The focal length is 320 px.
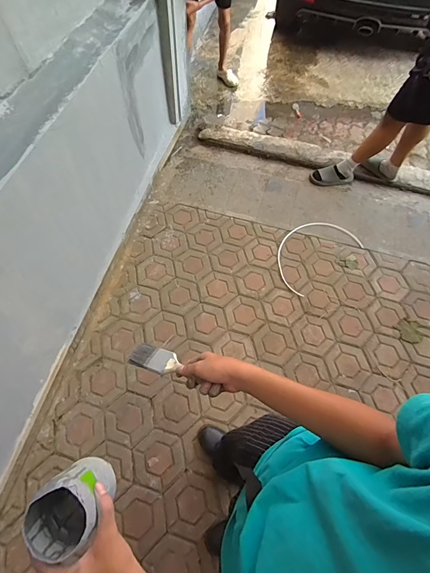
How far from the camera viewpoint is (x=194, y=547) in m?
1.242

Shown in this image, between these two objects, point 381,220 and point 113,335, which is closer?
point 113,335

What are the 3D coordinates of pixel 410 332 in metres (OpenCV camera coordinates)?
(0.980, 0.228, 1.627)

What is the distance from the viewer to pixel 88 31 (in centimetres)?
129.8

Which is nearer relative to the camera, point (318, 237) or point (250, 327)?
point (250, 327)

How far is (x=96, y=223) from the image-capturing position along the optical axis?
1517 millimetres

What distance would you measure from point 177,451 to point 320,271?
1145 millimetres

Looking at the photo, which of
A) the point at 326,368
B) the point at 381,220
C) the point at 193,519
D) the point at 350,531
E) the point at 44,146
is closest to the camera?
the point at 350,531

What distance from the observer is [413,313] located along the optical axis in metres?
1.688

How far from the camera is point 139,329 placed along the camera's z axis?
1.599 meters

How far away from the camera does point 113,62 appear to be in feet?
4.318

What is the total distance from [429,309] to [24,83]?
6.762 ft

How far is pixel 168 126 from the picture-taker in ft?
7.183

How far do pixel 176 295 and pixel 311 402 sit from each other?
1.274 metres

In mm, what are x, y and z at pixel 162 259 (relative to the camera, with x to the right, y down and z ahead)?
(-295, -155, 1804)

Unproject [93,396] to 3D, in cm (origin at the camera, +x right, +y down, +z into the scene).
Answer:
(-53.9, 48.6, 146.6)

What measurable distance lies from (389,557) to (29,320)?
122.1 centimetres

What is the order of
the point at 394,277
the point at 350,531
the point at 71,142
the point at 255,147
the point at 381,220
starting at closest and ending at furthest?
the point at 350,531 < the point at 71,142 < the point at 394,277 < the point at 381,220 < the point at 255,147

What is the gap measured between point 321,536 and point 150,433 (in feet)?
3.892

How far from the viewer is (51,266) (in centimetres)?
119.8

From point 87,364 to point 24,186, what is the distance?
2.836ft

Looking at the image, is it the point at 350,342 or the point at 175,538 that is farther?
the point at 350,342

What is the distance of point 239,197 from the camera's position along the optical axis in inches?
80.47
